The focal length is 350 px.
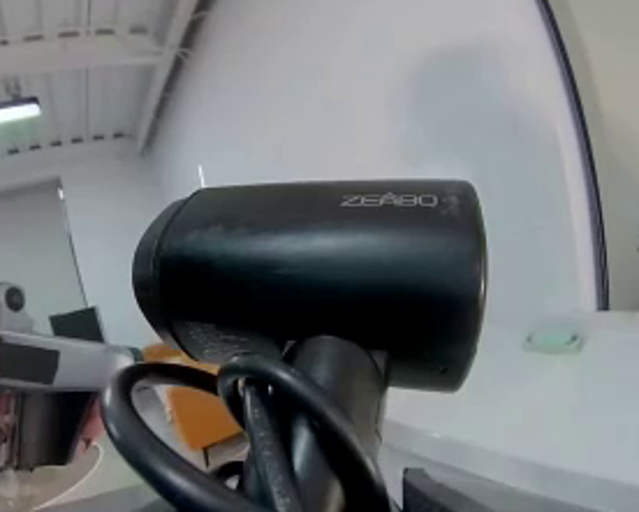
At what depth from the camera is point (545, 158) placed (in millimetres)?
690

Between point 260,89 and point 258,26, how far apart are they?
0.30 m

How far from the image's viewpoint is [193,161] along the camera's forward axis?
2584 mm

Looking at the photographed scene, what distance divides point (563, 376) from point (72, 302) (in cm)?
418.8

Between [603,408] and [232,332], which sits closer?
[232,332]

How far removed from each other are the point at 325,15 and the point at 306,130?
1.442 ft

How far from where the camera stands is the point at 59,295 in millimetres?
3263

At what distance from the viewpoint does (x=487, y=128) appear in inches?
31.08

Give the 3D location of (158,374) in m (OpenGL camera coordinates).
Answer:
(-0.051, -0.036, -0.100)

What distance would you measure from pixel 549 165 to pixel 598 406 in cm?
50.6

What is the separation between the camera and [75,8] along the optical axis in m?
1.69

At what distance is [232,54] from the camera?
1.77 m

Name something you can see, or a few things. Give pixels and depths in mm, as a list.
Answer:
- sink counter [623,395]: 434 mm
- hair dryer [306,272]: 109 mm

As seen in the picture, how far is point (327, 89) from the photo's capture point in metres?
1.23

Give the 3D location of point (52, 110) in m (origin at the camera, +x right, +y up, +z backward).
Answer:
(-2.399, 1.370, -2.635)

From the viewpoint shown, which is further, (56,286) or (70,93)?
(56,286)

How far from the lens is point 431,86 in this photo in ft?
2.91

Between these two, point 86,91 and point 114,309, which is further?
point 114,309
